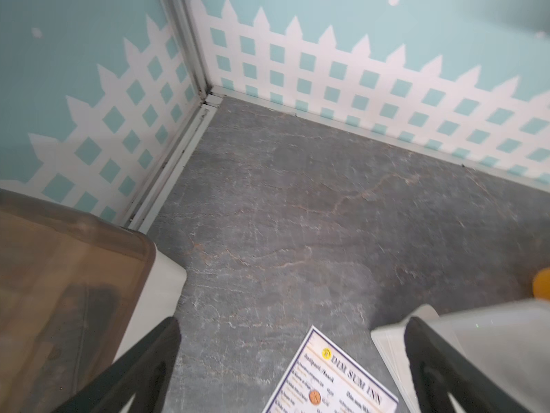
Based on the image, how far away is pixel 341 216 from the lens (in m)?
0.402

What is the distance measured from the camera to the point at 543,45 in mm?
286

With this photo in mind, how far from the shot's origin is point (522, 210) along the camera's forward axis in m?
0.409

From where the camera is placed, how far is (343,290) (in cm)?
35.6

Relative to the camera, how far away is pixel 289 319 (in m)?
0.341

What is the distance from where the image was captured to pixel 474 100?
1.233 ft

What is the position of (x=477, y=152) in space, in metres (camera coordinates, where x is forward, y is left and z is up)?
(0.458, -0.430, 0.106)

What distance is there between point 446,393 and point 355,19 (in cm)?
42.9

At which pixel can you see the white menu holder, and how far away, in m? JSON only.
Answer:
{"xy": [510, 350], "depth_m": 0.180}

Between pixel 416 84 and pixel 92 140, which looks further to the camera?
pixel 416 84

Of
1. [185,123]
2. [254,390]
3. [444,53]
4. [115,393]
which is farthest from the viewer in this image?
[185,123]

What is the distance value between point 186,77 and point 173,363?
1.757 ft

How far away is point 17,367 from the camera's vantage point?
15.5cm

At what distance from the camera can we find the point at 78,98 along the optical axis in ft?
1.031

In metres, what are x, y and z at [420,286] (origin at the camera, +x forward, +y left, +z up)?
(0.359, -0.235, -0.119)

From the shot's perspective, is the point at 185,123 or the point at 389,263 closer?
the point at 389,263

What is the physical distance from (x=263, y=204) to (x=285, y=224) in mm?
51

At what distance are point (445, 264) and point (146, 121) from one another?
577mm
